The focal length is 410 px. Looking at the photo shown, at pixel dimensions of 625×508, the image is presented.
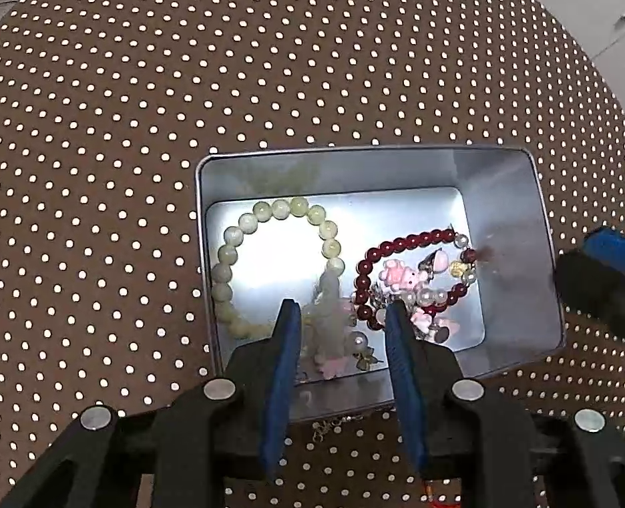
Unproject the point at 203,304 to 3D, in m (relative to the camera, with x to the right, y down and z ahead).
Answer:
(-0.060, 0.028, 0.219)

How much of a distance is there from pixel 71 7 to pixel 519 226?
342 mm

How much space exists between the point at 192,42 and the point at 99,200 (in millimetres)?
120

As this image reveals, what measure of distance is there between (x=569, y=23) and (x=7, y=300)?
3.552ft

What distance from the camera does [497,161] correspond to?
218 mm

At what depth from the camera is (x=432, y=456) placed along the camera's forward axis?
6.8cm

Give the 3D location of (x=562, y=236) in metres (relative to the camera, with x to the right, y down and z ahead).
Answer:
(0.191, -0.009, 0.272)

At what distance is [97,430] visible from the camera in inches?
2.69

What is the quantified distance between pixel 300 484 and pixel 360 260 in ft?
0.460

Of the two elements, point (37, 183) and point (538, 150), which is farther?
point (538, 150)

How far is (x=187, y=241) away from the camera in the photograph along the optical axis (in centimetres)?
22.2

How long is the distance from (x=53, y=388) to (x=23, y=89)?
0.193 m

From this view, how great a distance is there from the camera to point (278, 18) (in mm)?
249

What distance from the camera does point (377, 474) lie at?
223 millimetres

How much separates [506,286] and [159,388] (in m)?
0.209

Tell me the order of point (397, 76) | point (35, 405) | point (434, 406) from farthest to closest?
point (397, 76)
point (35, 405)
point (434, 406)

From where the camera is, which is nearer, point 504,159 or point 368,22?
point 504,159

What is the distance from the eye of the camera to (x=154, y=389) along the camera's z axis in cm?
20.7

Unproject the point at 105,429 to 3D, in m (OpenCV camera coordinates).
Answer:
(-0.042, 0.036, 0.069)

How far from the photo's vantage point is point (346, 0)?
26.1 cm

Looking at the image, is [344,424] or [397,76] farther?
[397,76]

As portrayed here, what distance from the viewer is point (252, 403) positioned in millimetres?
83

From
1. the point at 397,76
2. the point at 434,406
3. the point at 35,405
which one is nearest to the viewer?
the point at 434,406
